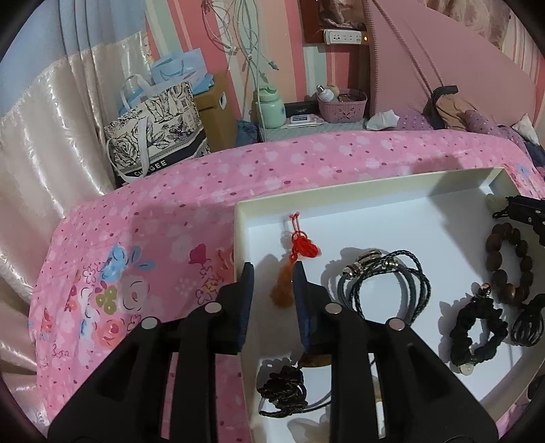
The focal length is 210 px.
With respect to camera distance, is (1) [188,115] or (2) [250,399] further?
(1) [188,115]

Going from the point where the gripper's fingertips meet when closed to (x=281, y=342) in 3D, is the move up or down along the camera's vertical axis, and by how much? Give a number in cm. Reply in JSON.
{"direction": "down", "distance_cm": 4.8}

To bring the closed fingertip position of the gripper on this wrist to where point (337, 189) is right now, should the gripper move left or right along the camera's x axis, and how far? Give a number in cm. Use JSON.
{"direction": "right", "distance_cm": 4.9}

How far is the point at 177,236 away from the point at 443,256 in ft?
0.77

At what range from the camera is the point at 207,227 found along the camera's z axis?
179 mm

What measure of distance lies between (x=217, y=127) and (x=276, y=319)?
57.2 cm

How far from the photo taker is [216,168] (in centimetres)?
21.9

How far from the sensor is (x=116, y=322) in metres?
0.13

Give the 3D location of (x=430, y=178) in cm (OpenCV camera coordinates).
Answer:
(14.2, -3.6, 14.9)

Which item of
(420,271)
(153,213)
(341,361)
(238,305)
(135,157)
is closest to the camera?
(341,361)

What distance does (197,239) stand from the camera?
0.17 metres

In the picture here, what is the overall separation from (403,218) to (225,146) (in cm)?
58.2

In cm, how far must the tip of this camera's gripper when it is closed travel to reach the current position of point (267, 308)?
2.9

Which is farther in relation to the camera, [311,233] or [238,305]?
[311,233]

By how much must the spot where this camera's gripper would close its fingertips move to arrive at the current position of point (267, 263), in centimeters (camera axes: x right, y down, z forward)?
(-0.4, -0.1, 2.5)

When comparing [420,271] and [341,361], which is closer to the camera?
[341,361]

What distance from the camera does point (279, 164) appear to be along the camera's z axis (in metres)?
0.21

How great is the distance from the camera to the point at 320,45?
22.93 inches

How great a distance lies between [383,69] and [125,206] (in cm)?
84.4

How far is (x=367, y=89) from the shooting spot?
666 mm

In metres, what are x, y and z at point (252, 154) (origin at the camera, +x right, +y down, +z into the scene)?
(-0.021, -0.070, 0.224)

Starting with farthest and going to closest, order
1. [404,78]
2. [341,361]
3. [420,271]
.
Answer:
[404,78] → [420,271] → [341,361]

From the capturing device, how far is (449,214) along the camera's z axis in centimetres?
15.3

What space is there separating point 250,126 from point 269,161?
0.70 meters

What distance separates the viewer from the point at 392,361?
4.5cm

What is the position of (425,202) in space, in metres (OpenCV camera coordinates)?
(0.147, -0.015, 0.164)
